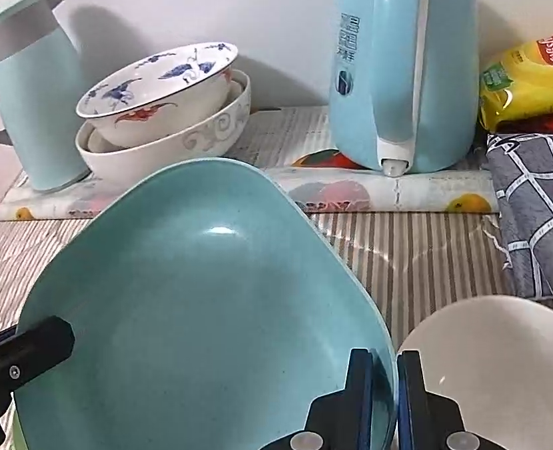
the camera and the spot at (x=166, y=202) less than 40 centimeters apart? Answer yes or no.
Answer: Yes
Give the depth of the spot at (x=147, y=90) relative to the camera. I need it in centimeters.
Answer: I'd say 46.5 centimeters.
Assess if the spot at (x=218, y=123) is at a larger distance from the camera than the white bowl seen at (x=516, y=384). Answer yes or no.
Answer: Yes
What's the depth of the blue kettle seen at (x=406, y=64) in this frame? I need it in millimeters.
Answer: Somewhere near 238 millimeters.
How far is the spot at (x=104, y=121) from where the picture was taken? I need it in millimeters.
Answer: Roughly 348 millimeters.
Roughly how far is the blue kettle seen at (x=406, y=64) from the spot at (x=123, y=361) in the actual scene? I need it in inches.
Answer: Approximately 9.0 inches.
